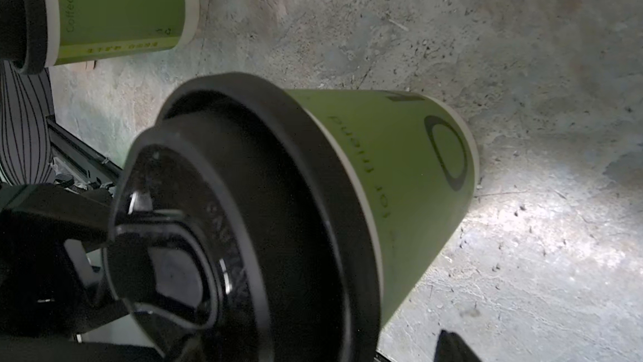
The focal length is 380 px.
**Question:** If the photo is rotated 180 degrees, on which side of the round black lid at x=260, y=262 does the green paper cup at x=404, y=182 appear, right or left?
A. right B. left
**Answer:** B. left

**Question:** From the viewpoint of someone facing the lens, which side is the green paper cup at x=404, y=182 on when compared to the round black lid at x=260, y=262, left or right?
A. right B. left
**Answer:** B. left

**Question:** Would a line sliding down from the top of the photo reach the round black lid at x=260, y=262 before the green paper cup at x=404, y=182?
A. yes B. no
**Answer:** B. no

